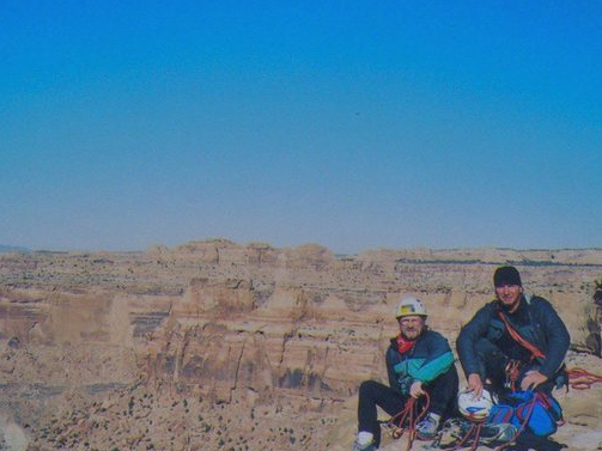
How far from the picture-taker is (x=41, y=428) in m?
40.2

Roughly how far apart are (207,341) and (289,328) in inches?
227

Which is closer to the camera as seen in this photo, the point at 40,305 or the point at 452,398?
the point at 452,398

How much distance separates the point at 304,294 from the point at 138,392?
14046 mm

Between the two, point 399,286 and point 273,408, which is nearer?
point 273,408

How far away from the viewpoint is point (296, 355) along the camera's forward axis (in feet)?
145

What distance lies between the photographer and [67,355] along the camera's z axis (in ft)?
232

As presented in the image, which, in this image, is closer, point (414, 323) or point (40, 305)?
point (414, 323)

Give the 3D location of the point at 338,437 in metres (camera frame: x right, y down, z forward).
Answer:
(0.77, 4.39, 13.62)

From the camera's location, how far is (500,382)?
355 inches

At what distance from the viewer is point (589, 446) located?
8174 mm

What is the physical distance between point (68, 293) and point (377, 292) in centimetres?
3407

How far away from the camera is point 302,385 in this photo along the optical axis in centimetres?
4362

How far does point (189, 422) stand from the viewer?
40613 millimetres

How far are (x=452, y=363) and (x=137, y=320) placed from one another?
212 ft

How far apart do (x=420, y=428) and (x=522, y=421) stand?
1271 millimetres

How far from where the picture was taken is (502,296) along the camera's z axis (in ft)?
28.8

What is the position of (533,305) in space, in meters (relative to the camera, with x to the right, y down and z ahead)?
(3.12, 1.08, 8.85)

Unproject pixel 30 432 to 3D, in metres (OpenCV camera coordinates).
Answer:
(-22.27, 17.08, 54.22)

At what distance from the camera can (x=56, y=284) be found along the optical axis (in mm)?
77220

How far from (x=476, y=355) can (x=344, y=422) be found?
21.7 feet

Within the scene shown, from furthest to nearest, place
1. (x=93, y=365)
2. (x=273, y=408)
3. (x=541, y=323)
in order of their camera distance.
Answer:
(x=93, y=365), (x=273, y=408), (x=541, y=323)

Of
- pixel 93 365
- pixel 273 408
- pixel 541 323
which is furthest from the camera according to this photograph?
pixel 93 365
